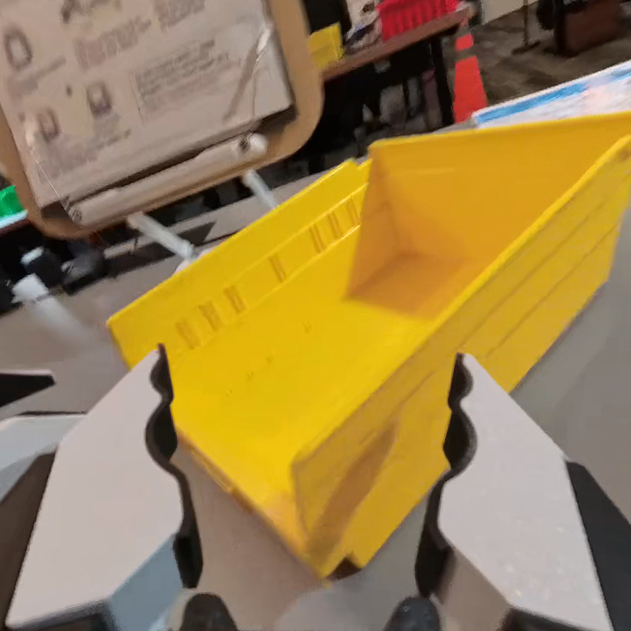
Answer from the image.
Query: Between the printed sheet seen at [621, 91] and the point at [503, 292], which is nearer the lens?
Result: The point at [503, 292], I think.
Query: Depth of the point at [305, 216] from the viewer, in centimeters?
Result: Roughly 36 cm.
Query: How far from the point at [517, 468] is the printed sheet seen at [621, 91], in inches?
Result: 27 in or so.
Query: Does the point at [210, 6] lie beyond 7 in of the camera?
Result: Yes
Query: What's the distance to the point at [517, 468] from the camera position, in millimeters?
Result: Approximately 79 mm.
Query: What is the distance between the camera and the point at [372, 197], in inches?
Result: Estimated at 16 in.
